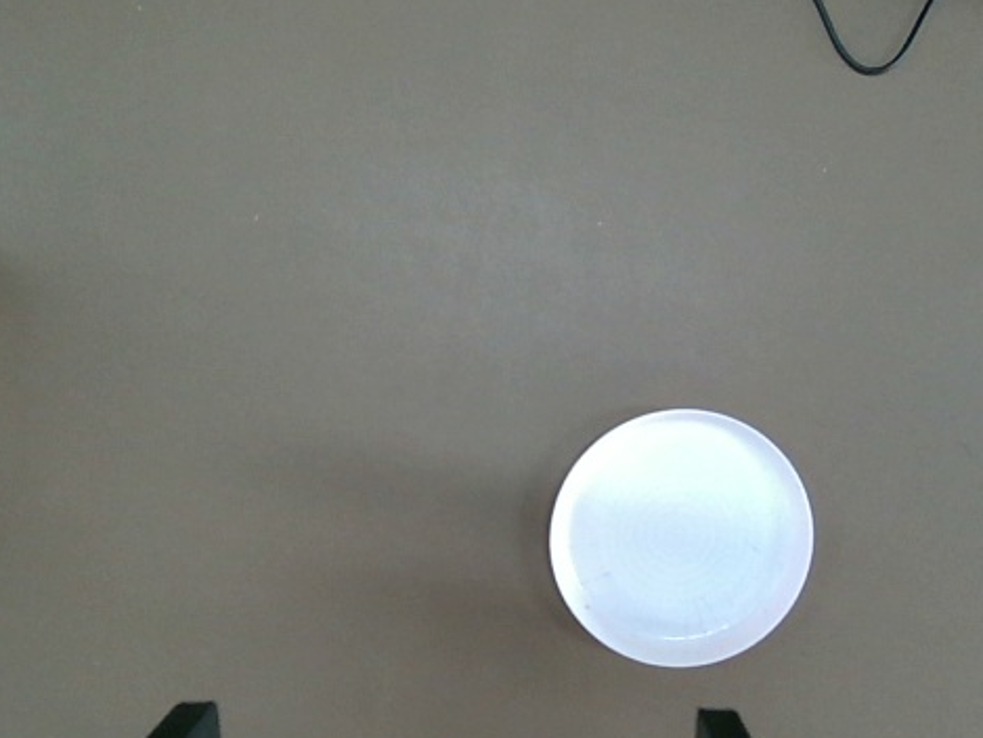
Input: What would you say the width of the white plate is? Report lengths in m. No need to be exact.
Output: 0.19
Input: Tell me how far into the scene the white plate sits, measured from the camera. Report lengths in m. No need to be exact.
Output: 0.58
